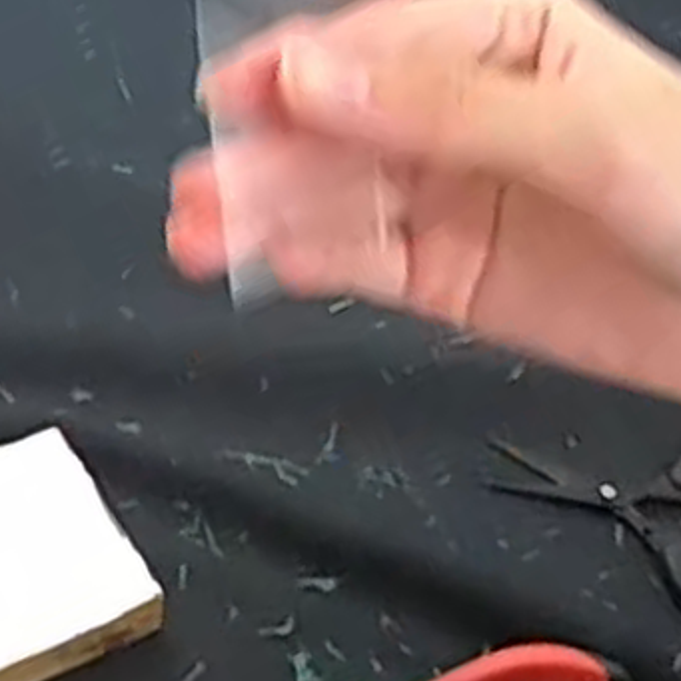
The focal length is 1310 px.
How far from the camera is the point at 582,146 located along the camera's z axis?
0.23m

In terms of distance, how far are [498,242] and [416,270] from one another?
18mm

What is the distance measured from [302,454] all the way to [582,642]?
10.5 cm

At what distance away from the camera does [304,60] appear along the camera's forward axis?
0.22 meters

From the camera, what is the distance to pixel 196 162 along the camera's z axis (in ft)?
0.73

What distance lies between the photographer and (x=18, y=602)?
374 millimetres

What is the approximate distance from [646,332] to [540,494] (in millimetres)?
189

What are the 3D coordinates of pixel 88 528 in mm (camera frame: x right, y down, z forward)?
(-76, 56, 392)

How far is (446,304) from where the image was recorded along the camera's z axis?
28.3cm

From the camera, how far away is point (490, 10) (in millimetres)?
260

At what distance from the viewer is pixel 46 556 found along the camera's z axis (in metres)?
0.39

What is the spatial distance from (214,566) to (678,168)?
0.737 ft

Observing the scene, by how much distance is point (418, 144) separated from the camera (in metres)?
0.23

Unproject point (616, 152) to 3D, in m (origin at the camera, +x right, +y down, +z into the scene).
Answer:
(0.048, -0.033, 0.232)

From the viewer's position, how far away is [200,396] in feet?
1.47

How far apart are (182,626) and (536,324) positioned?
17.2 centimetres

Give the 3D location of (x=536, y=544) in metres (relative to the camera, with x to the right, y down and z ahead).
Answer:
(0.062, 0.065, 0.436)

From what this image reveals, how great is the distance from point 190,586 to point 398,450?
0.09 metres
